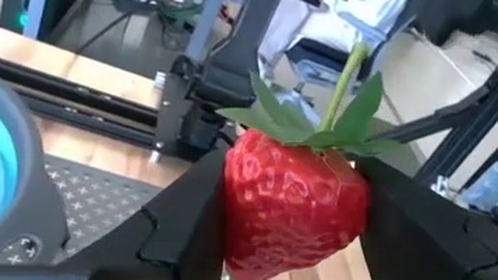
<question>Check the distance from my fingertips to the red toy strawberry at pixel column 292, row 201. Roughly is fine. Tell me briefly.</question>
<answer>Approximately 24 millimeters.</answer>
